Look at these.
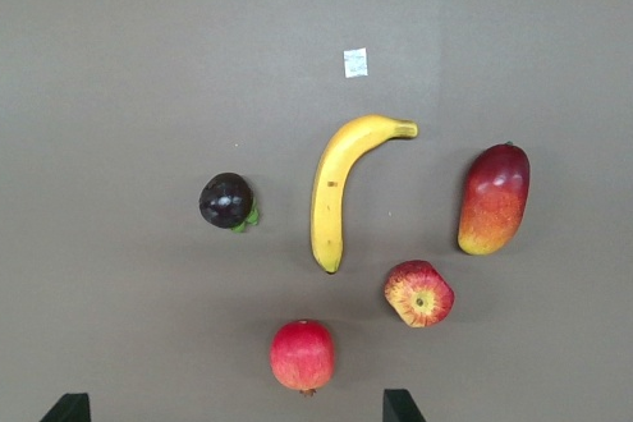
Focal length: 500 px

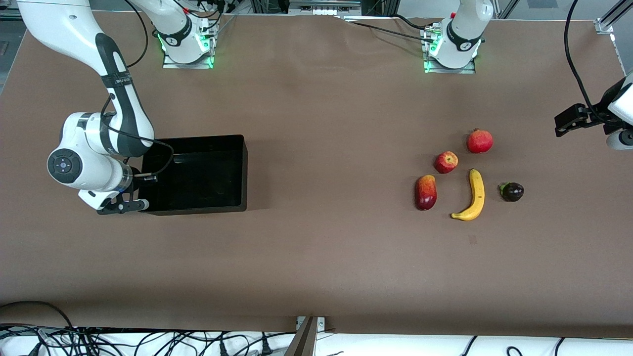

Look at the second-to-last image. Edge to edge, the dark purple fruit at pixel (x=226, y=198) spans 6 centimetres.
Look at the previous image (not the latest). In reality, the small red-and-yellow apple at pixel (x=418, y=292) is 8 centimetres wide.
